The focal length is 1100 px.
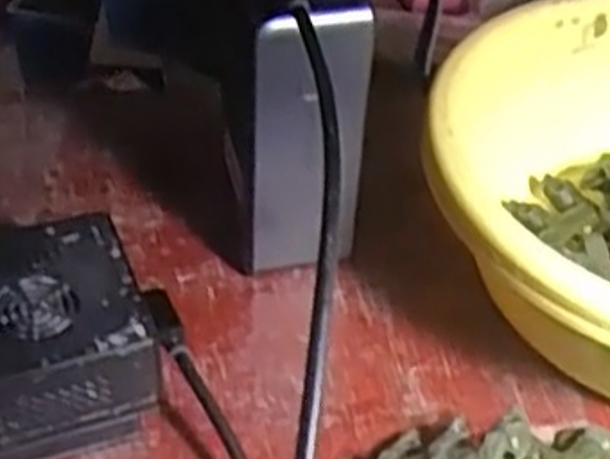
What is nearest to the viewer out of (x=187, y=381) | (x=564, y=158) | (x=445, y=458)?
(x=445, y=458)

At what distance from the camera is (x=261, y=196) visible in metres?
0.447

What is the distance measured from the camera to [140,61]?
1.145 m

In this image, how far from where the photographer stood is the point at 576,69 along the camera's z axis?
514mm

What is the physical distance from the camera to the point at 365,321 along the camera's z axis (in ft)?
1.497

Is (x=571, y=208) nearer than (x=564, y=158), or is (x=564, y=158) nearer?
(x=571, y=208)

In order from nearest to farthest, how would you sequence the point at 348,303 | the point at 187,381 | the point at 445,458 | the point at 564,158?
the point at 445,458 → the point at 187,381 → the point at 348,303 → the point at 564,158

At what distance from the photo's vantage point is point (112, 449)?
0.403 metres

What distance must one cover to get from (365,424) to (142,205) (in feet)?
0.500

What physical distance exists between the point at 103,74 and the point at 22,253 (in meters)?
0.778

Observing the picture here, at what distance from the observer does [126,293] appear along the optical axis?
0.392 meters

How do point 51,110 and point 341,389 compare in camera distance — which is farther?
point 51,110

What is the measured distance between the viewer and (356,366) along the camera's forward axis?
43.9 centimetres

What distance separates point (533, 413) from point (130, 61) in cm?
80.9

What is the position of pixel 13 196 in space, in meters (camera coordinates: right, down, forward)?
(-0.133, -0.015, 0.511)

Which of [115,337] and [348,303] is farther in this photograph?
[348,303]

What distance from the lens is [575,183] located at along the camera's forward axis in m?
0.497

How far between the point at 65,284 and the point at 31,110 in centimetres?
18.2

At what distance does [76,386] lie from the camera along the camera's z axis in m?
0.379

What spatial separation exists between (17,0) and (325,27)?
1.501 m

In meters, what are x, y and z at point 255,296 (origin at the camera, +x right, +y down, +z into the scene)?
(-0.021, 0.028, 0.465)

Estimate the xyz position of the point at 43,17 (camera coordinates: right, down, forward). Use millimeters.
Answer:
(-420, -343, 1782)

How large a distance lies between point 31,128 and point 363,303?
19.1 cm
